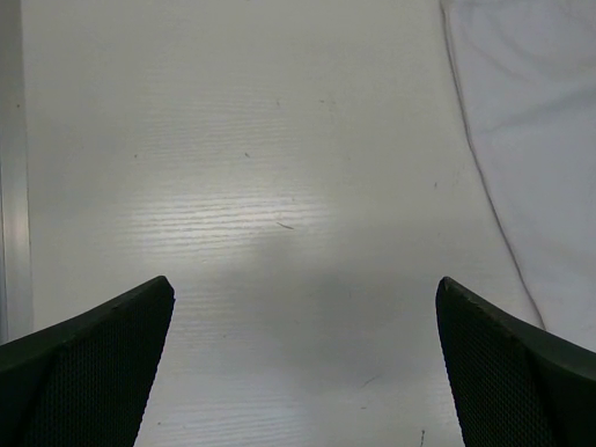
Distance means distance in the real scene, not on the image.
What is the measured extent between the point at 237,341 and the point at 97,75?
8.26 inches

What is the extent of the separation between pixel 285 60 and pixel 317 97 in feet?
0.12

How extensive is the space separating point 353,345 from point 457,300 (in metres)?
0.21

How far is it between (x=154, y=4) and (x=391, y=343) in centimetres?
29.7

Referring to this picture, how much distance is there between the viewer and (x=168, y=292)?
0.15 meters

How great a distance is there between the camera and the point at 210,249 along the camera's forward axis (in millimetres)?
323

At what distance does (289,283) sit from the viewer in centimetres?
32.5

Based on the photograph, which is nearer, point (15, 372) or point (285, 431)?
point (15, 372)

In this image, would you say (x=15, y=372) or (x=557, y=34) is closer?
(x=15, y=372)

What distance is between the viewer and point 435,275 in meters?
0.33

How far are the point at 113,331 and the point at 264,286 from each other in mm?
218

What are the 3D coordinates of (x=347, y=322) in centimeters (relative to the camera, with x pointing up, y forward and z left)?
(-7.2, 32.6, -3.6)

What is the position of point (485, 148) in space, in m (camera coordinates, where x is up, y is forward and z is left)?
(0.056, 0.336, -0.141)

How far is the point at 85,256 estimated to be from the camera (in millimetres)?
318

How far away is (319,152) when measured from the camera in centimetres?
33.1

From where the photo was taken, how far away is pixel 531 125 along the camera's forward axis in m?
0.34

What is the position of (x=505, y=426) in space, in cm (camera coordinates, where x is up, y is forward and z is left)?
(-4.1, 8.9, -4.2)

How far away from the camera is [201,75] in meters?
0.33

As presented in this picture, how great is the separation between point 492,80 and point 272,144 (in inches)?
6.84

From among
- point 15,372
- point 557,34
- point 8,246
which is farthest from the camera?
point 557,34

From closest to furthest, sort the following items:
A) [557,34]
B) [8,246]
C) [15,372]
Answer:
[15,372], [8,246], [557,34]

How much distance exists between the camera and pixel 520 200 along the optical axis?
336 mm
